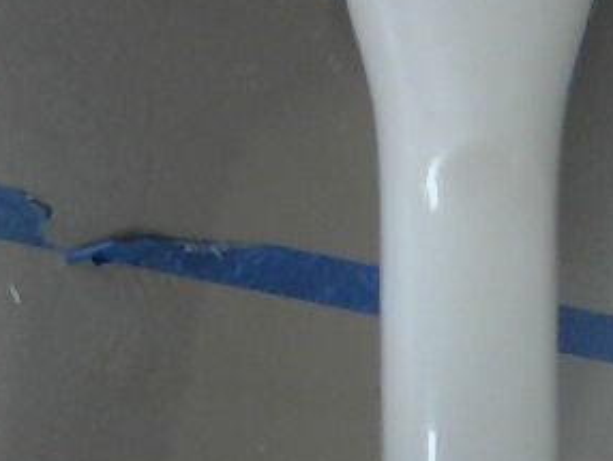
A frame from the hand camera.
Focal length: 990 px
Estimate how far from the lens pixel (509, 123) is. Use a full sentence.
In camera coordinates, pixel (509, 123) has a depth of 12.2 cm.
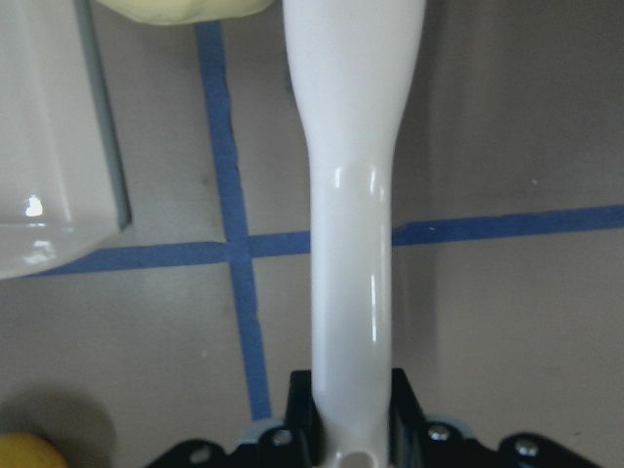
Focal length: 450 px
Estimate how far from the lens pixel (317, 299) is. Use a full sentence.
In camera coordinates, pixel (317, 299) has a depth of 12.8 cm.
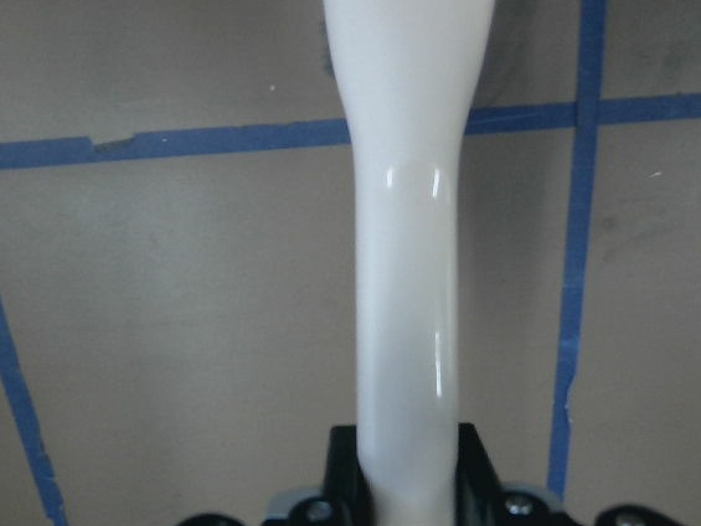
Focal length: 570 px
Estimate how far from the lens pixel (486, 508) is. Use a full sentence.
In camera coordinates, pixel (486, 508) has a depth of 11.7 cm.
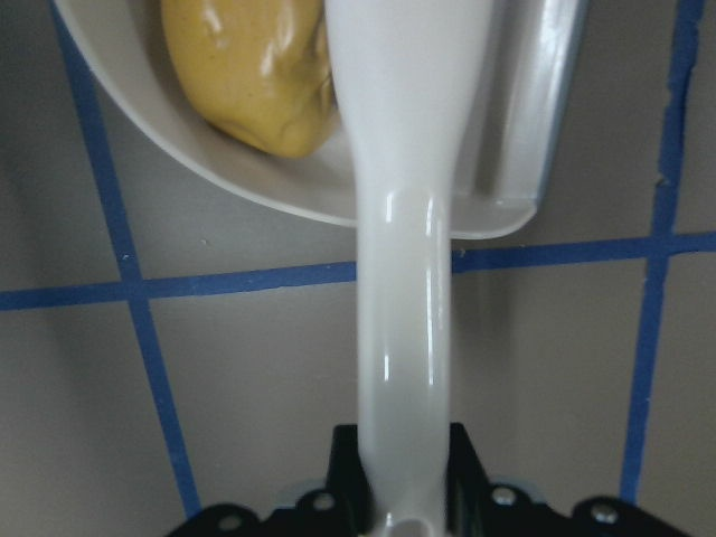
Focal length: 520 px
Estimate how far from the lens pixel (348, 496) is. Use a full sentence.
In camera coordinates, pixel (348, 496) has a depth of 12.0 cm.
